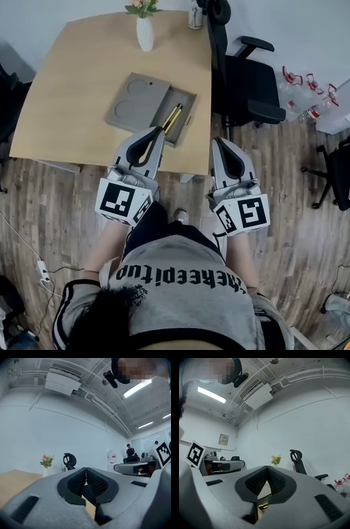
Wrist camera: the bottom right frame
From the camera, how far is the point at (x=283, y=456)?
The camera sees the point at (x=283, y=456) at a depth of 1.02 m.

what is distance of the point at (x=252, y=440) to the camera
The range from the camera to the point at (x=252, y=440) is 1.77 m.

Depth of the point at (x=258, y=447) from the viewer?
The camera's distance to the point at (x=258, y=447) comes out to 1.53 m.

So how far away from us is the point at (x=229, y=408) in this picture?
The camera is separated from the point at (x=229, y=408) by 1.88 m.

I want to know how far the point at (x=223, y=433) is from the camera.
The estimated depth of the point at (x=223, y=433) from the camera is 2.29 m.

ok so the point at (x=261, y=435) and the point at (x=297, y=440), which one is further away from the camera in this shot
In terms of distance to the camera, between the point at (x=261, y=435) and the point at (x=297, y=440) the larger belongs to the point at (x=261, y=435).

